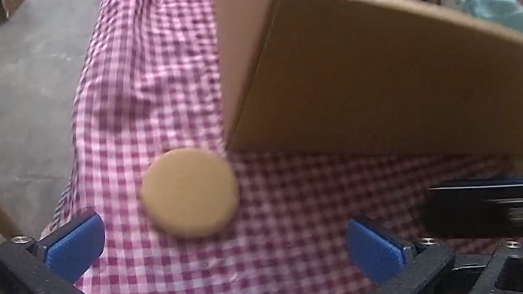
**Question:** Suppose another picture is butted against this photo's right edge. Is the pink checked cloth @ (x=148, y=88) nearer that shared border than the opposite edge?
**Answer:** No.

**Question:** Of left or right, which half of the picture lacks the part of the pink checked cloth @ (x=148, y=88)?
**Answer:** Right.

